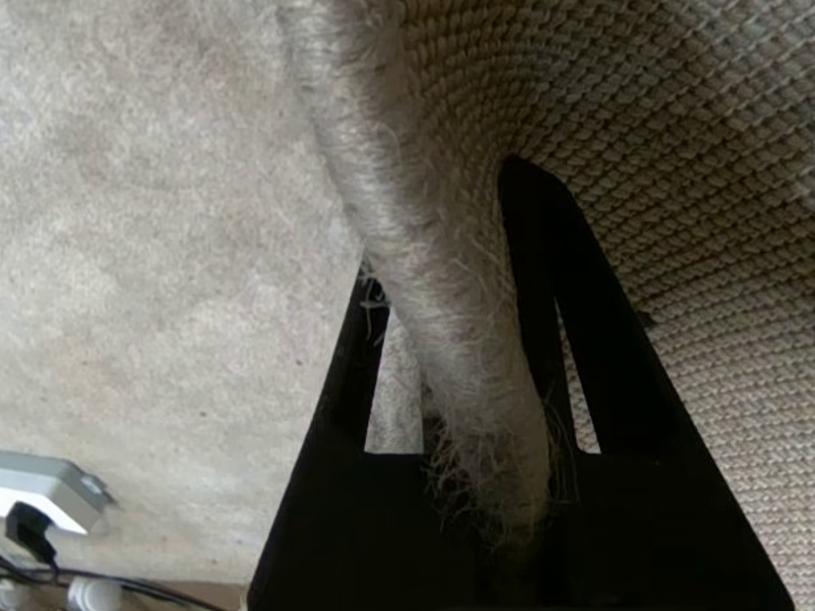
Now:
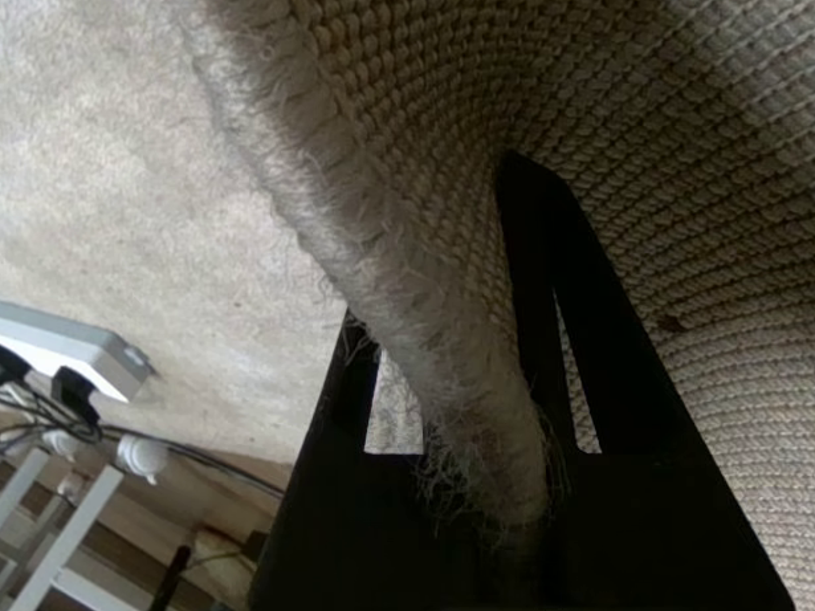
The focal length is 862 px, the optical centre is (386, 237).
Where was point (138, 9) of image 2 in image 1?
[118, 135]
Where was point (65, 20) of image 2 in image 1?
[45, 150]
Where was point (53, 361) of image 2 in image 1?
[6, 497]
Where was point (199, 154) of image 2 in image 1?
[170, 266]
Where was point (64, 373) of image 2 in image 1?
[19, 508]
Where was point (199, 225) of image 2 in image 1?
[167, 337]
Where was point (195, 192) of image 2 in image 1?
[164, 304]
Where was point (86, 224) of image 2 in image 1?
[50, 349]
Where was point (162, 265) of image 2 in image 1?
[127, 383]
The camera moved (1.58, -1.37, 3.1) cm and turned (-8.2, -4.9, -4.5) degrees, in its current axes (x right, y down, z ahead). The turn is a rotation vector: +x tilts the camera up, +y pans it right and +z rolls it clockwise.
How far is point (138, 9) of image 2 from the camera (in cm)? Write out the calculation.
Match in image 1: (118, 135)
Lens distortion: small
Corrected for the turn = (118, 135) rotated by (8.2, 4.9, 4.5) degrees = (204, -8)
Shift in x = 204 - 138 = 66 px
Pixels from centre = 204 - 386 = -182 px
Depth = (focal length * move right - pixels from centre * move ahead) / shift = (862 * 1.58 - (-182) * 3.1) / 66 = (1361.96 - (-564.2)) / 66 = 1926.16 / 66 = 29.2 cm
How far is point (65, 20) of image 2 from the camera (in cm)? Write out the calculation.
Match in image 1: (45, 150)
Lens distortion: small
Corrected for the turn = (45, 150) rotated by (8.2, 4.9, 4.5) degrees = (132, 3)
Shift in x = 132 - 65 = 67 px
Pixels from centre = 132 - 386 = -254 px
Depth = (focal length * move right - pixels from centre * move ahead) / shift = (862 * 1.58 - (-254) * 3.1) / 67 = (1361.96 - (-787.4)) / 67 = 2149.36 / 67 = 32.1 cm
